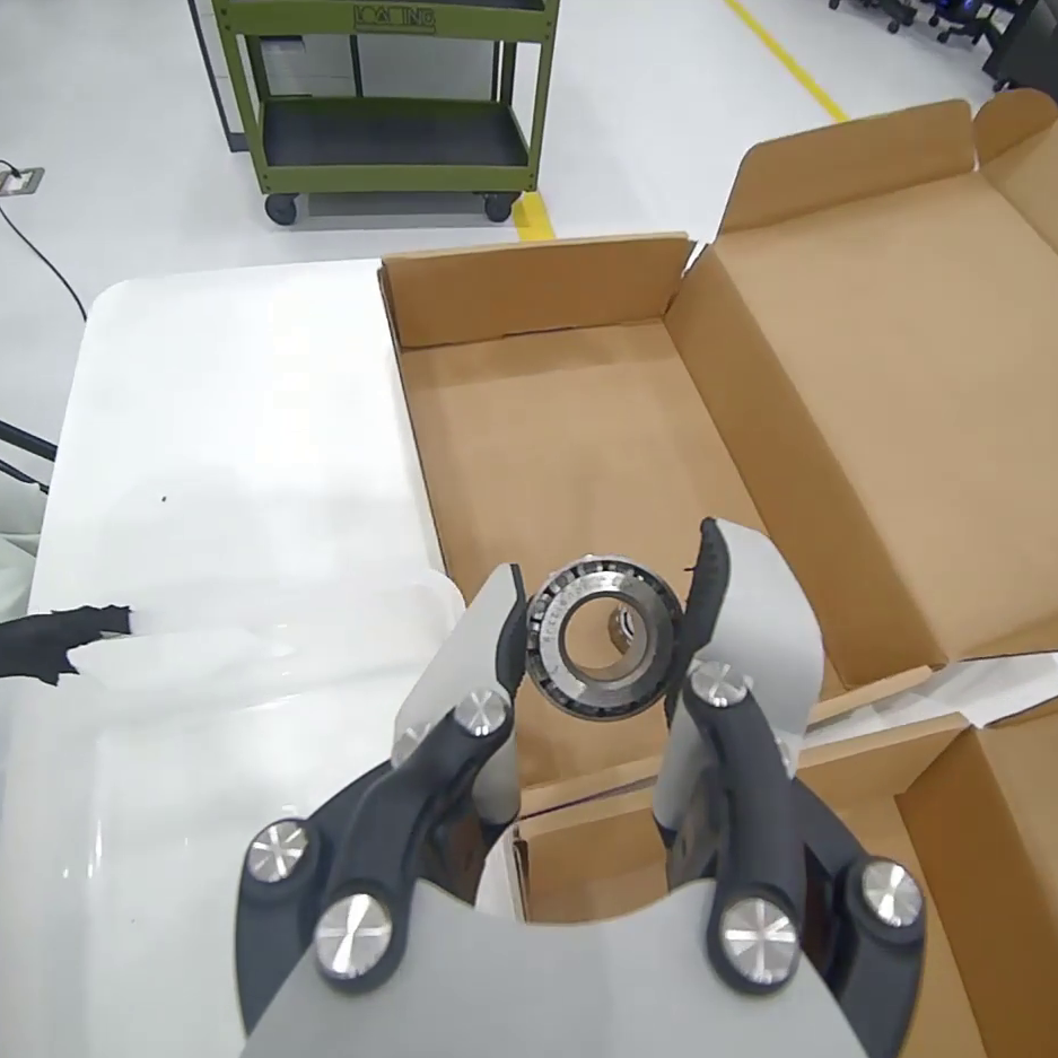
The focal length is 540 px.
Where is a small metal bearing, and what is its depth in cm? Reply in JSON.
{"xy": [646, 620], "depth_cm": 12.1}
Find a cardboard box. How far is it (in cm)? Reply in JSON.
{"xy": [946, 355], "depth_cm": 30.0}
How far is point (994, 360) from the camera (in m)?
0.29
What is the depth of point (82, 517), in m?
0.29
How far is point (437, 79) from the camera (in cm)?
125.0
